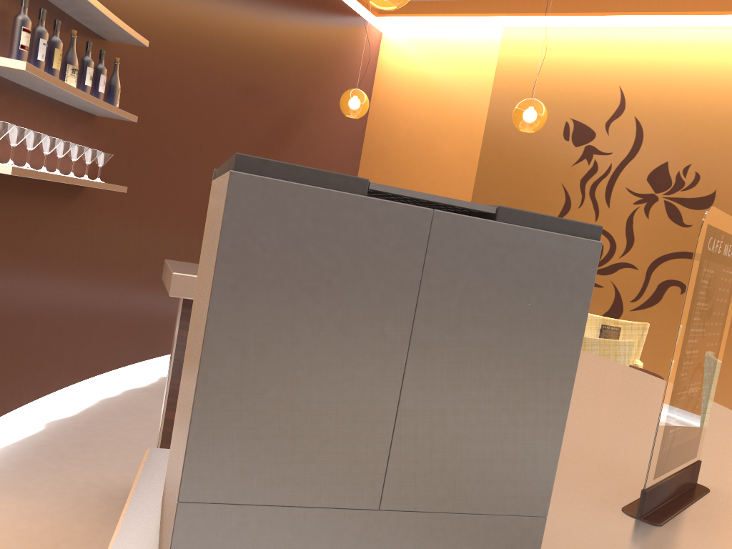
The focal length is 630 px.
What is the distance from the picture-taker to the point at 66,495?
2.85m

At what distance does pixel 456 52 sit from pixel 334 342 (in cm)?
741

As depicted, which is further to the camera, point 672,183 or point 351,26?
point 351,26

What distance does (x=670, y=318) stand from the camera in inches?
243

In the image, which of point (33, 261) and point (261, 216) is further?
point (33, 261)

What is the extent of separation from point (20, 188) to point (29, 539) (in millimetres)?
1667

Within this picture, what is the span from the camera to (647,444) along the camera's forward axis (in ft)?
3.92

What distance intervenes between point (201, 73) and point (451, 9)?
3.18 metres

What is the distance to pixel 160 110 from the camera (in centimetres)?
452

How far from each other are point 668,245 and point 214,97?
4.46 metres

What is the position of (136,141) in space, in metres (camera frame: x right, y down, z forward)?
(-1.56, -0.90, 4.30)

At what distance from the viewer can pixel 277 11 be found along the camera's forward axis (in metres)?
5.85

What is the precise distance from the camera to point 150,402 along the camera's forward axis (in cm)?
431

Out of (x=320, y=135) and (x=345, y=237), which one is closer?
(x=345, y=237)

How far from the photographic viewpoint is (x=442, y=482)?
45 cm

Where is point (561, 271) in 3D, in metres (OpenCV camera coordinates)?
(0.14, 0.00, 0.45)

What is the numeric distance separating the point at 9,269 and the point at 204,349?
3.27 meters

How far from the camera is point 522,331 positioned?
45cm

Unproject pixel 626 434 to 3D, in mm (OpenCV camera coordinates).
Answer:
(513, 315, 1248)

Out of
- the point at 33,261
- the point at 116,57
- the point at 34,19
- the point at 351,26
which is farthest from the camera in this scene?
the point at 351,26

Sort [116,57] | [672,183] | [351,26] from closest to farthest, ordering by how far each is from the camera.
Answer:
1. [116,57]
2. [672,183]
3. [351,26]

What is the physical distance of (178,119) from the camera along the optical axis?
188 inches

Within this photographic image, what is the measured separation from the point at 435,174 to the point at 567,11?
2.16 meters
